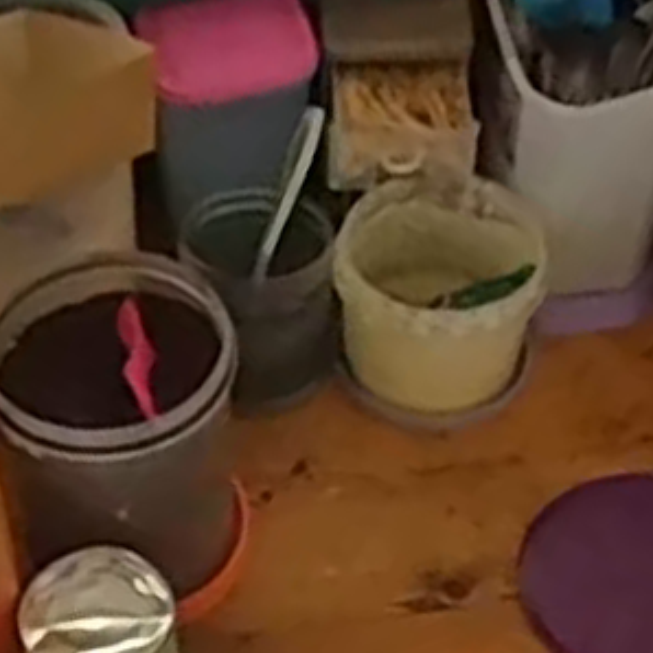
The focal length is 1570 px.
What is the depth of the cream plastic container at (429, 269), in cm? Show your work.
Edge pixels: (438, 168), (438, 416)
Physical span ≈ 14.4 cm
Span in the image = 416 - 168 = 248 px
Distance from the camera = focal length · physical span / span in the image = 1570 · 14.4 / 248 = 91.2 cm
